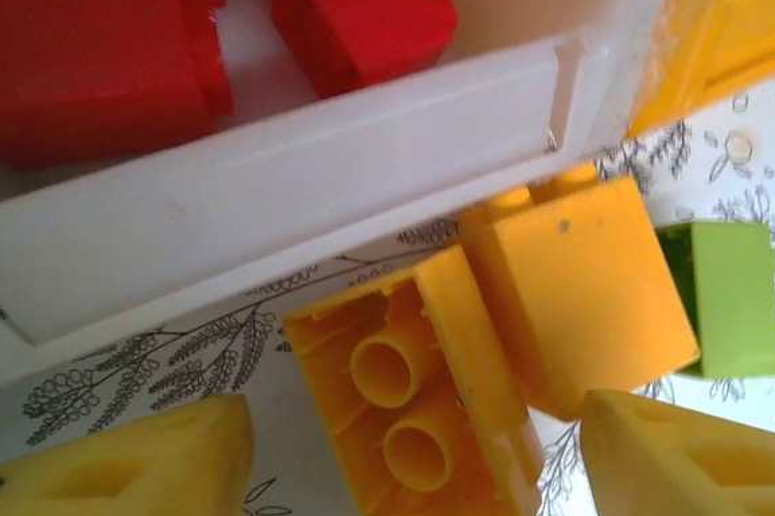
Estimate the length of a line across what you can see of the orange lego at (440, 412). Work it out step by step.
Physical size ≈ 3.5 cm
Edge pixels: (336, 455), (513, 383)
Apparent size = √((513 − 336)² + (455 − 383)²) = 191 px
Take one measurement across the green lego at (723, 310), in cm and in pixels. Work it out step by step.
Physical size ≈ 3.0 cm
Edge pixels: (714, 222), (731, 376)
Apparent size = √((731 − 714)² + (376 − 222)²) = 155 px
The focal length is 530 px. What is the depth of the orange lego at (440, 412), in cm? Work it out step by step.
Distance from the camera = focal length × physical size ÷ apparent size = 530 × 3.5 ÷ 191 = 9.7 cm
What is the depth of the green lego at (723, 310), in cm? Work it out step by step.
Distance from the camera = focal length × physical size ÷ apparent size = 530 × 3.0 ÷ 155 = 10.3 cm
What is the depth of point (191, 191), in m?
0.071
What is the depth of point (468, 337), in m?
0.088
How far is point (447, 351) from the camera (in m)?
0.084
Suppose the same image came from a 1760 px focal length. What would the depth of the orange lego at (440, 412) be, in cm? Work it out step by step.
Distance from the camera = focal length × physical size ÷ apparent size = 1760 × 3.5 ÷ 191 = 32.3 cm
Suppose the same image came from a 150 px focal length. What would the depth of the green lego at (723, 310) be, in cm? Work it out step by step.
Distance from the camera = focal length × physical size ÷ apparent size = 150 × 3.0 ÷ 155 = 2.9 cm
